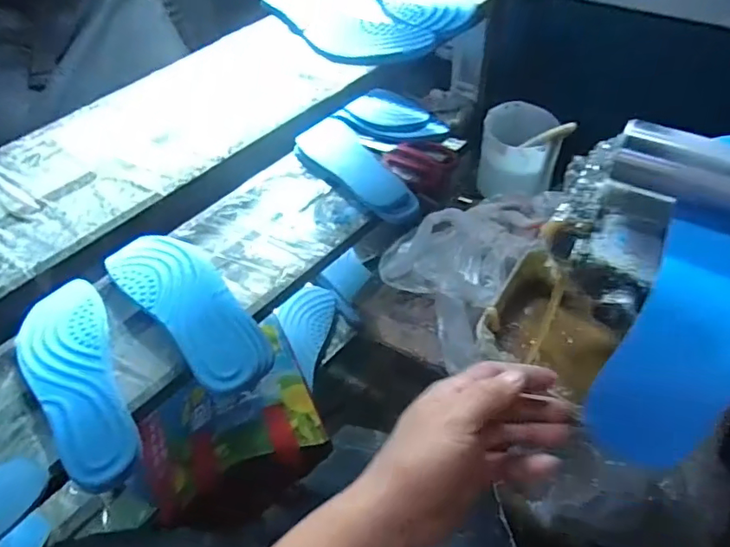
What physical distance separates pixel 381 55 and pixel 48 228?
369 mm

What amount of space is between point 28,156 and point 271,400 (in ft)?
1.16

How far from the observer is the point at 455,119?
0.78 metres

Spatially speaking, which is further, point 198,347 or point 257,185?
point 257,185

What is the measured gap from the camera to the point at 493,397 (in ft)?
1.05

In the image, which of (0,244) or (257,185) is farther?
(257,185)

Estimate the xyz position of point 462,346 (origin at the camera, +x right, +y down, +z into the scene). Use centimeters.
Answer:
(9.5, 7.1, 51.3)

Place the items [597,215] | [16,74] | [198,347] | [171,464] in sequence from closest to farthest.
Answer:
[597,215]
[198,347]
[171,464]
[16,74]

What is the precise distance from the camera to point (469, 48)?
815mm

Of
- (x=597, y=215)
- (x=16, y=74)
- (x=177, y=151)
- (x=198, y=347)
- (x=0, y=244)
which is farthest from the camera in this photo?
(x=16, y=74)

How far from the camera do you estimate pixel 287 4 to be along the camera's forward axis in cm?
65.3

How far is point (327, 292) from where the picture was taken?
82.7 centimetres

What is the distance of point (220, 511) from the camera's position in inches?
23.73

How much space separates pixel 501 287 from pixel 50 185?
16.41 inches

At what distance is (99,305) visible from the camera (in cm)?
60.7

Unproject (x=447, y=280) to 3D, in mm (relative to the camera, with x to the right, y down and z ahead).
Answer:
(83, 7, 532)

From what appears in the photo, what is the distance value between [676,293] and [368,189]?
44.3 centimetres

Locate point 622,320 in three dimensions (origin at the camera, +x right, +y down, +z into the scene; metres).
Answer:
(0.159, 0.029, 0.327)

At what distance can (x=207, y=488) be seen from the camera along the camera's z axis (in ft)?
1.98

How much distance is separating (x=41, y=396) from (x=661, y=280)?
0.55 m

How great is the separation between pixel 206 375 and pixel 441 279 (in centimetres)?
25.1

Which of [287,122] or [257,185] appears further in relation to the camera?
[257,185]

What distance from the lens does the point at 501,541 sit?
0.45 metres
